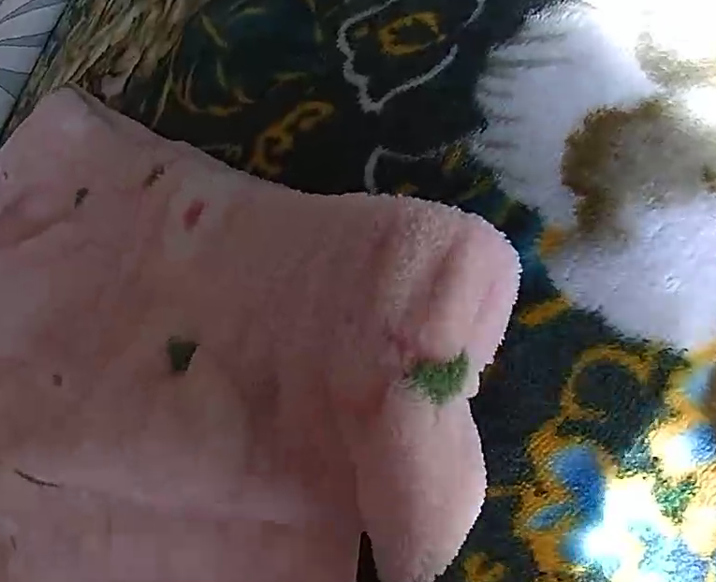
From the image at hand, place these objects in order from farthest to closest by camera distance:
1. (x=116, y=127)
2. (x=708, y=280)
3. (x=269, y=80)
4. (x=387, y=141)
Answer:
(x=116, y=127) > (x=269, y=80) > (x=387, y=141) > (x=708, y=280)

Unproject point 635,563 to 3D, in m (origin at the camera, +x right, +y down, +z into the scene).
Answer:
(0.057, 0.054, 0.098)

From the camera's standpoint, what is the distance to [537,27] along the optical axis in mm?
136

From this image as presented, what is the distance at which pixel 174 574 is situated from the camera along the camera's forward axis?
149 mm

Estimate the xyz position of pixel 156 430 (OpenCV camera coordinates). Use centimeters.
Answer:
(-6.0, 3.9, 15.8)

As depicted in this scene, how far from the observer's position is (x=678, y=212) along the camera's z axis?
10.7 cm

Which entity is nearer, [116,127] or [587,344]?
[587,344]

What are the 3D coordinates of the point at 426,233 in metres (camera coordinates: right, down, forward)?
(0.013, -0.011, 0.113)

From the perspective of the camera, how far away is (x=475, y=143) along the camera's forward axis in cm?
14.0

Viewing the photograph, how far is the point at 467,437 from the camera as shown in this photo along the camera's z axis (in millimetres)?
103

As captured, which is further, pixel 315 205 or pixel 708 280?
pixel 315 205

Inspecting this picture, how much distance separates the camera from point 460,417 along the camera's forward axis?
0.340 feet

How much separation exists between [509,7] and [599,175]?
6.0 cm

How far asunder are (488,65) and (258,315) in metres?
0.089

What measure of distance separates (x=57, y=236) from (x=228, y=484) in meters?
0.149

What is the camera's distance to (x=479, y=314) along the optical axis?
0.351ft

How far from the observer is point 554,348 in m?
0.118

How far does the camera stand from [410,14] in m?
0.165

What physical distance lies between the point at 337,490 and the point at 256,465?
0.026m

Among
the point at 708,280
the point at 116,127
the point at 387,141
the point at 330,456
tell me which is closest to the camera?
the point at 708,280

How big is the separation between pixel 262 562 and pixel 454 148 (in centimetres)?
11.6

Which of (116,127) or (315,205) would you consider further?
(116,127)

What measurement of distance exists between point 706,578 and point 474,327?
0.070m
